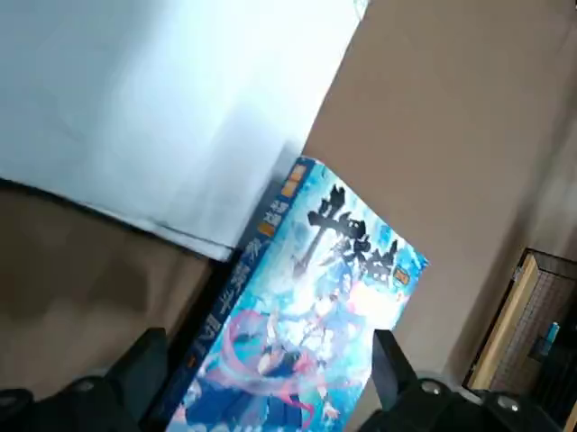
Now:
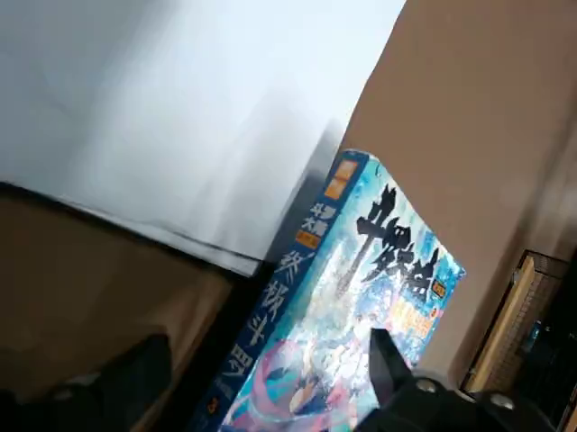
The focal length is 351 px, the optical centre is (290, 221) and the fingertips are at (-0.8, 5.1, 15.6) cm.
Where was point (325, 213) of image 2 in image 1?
[280, 208]
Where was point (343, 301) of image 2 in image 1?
[301, 281]
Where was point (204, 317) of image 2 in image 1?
[188, 293]
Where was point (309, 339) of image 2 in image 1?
[271, 312]
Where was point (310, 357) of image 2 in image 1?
[274, 327]
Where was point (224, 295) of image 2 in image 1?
[205, 277]
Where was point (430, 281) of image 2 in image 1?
[391, 269]
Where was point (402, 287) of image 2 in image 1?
[361, 273]
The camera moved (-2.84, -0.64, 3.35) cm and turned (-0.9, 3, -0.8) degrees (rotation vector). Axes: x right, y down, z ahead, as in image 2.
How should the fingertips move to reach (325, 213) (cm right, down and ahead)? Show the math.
Same point in image 1: (280, 208)
Lens distortion: small
Without the rotation = (280, 208) rotated by (0.9, -3, 0.8) degrees = (262, 202)
Disparity in x = 262 - 325 = -63 px
Pixels from centre = 262 - 290 = -28 px
Depth = (focal length · move right - pixels from centre · move ahead) / disparity = (351 · (-2.84) - (-28) · 3.35) / (-63) = (-996.84 - (-93.8)) / (-63) = -903.04 / (-63) = 14.3 cm
Right of the camera = (x - centre x) · depth / focal length = (325 - 290) · 14.3 / 351 = 1.4 cm
Down from the camera = (y - centre y) · depth / focal length = (213 - 221) · 14.3 / 351 = -0.3 cm
Offset = (right, down, depth) - fingertips = (1.4, -0.3, 14.3) - (-0.8, 5.1, 15.6) = (2.2, -5.4, -1.3) cm
Would the fingertips close on that exact spot? no
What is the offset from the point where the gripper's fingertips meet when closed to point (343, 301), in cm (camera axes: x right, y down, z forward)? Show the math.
Same point in image 1: (301, 281)
Lens distortion: small
Without the rotation = (301, 281) rotated by (0.9, -3, 0.8) degrees = (282, 275)
Disparity in x = 282 - 343 = -61 px
Pixels from centre = 282 - 290 = -8 px
Depth = (focal length · move right - pixels from centre · move ahead) / disparity = (351 · (-2.84) - (-8) · 3.35) / (-61) = (-996.84 - (-26.8)) / (-61) = -970.04 / (-61) = 15.9 cm
Right of the camera = (x - centre x) · depth / focal length = (343 - 290) · 15.9 / 351 = 2.4 cm
Down from the camera = (y - centre y) · depth / focal length = (301 - 221) · 15.9 / 351 = 3.6 cm
Offset = (right, down, depth) - fingertips = (2.4, 3.6, 15.9) - (-0.8, 5.1, 15.6) = (3.2, -1.5, 0.3) cm
Would the fingertips close on that exact spot? maybe
